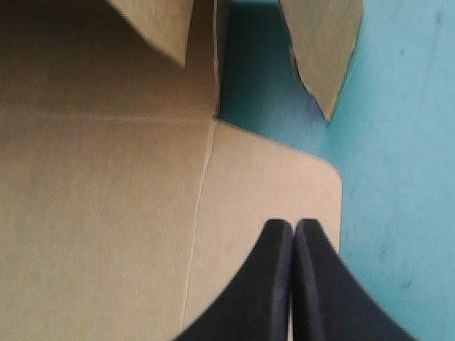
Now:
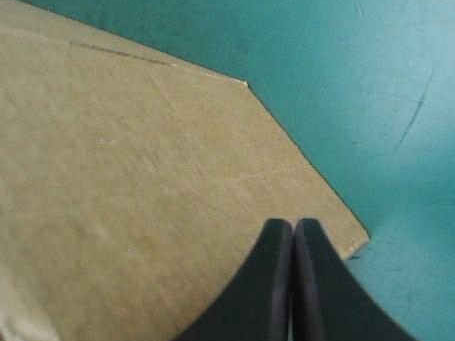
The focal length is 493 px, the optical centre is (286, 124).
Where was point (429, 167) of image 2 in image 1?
[360, 102]
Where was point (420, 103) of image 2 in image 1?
[352, 65]
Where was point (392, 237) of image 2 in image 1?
[339, 148]
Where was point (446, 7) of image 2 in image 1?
[364, 10]
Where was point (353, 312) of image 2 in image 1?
on the gripper
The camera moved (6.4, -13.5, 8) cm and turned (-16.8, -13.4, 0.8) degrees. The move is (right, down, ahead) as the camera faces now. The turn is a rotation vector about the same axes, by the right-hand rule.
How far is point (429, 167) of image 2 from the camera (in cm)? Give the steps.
Same point in image 1: (360, 102)
Lens distortion: small
Corrected for the turn = (360, 102) rotated by (16.8, 13.4, -0.8) degrees = (493, -59)
Shift in y = -59 - 167 = -226 px
Pixels from centre = -59 - 124 = -183 px
Depth = (focal length * move down - pixels from centre * move ahead) / shift = (493 * (-13.5) - (-183) * 8) / (-226) = (-6655.5 - (-1464)) / (-226) = -5191.5 / (-226) = 23.0 cm
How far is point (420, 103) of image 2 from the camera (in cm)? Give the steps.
Same point in image 1: (352, 65)
Lens distortion: small
Corrected for the turn = (352, 65) rotated by (16.8, 13.4, -0.8) degrees = (486, -104)
Shift in y = -104 - 103 = -207 px
Pixels from centre = -104 - 124 = -228 px
Depth = (focal length * move down - pixels from centre * move ahead) / shift = (493 * (-13.5) - (-228) * 8) / (-207) = (-6655.5 - (-1824)) / (-207) = -4831.5 / (-207) = 23.3 cm
